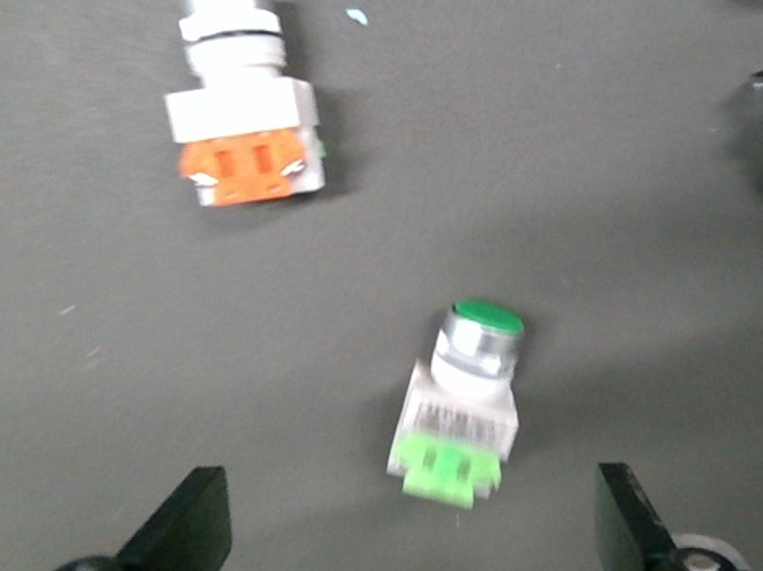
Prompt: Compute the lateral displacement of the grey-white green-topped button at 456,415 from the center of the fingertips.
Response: Right: 1.1 centimeters

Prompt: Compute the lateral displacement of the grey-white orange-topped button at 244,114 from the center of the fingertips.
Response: Left: 5.1 centimeters

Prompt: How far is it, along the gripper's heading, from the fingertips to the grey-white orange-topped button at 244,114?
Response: 2.9 centimeters

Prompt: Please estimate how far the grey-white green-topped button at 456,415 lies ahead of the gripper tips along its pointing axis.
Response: 4.1 centimeters

